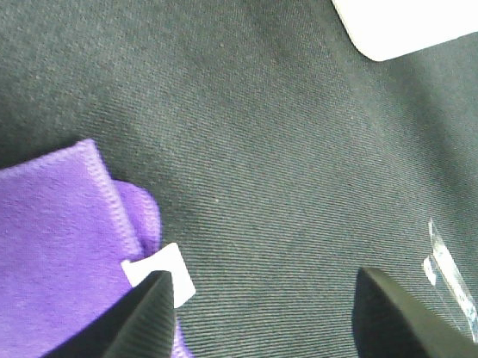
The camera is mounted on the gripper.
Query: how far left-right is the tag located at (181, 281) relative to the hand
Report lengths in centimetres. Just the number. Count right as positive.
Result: -4.0
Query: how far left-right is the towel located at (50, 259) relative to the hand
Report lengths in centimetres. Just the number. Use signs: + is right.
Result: -8.6
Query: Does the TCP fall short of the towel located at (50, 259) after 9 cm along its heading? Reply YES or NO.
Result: NO.
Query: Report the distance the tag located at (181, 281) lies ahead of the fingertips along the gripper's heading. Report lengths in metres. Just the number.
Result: 0.082
